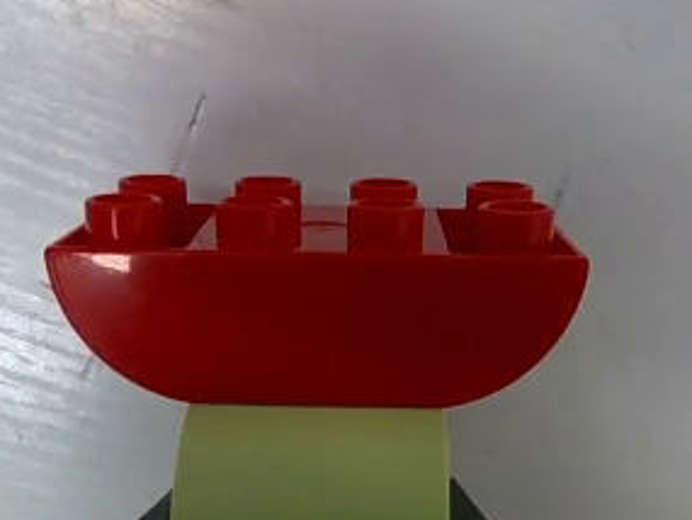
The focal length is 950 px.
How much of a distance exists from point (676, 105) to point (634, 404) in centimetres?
5.5

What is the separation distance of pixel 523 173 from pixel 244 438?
79 mm

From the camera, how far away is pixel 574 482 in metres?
0.181

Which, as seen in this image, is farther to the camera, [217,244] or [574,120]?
[574,120]

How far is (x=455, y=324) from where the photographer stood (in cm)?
11.4

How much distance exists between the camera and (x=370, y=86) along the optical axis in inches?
6.45

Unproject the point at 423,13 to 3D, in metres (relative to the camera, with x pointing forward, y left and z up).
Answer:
(0.163, -0.013, 0.040)

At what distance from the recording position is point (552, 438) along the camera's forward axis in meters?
0.179

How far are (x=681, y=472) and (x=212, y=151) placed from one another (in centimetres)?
10.9

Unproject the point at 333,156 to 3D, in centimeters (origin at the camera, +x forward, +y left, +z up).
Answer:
(16.5, 0.2, 1.7)

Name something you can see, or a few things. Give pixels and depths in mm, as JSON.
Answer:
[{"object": "red curved lego", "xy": [316, 300], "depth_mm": 112}, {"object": "yellow-green lego", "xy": [312, 479], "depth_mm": 111}]

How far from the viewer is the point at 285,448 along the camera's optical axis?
0.371ft

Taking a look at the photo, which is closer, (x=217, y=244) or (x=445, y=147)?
(x=217, y=244)

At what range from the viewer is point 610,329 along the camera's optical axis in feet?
0.577

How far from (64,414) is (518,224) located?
9.3 cm

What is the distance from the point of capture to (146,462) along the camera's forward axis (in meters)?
0.172

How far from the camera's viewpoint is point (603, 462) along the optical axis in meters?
0.181
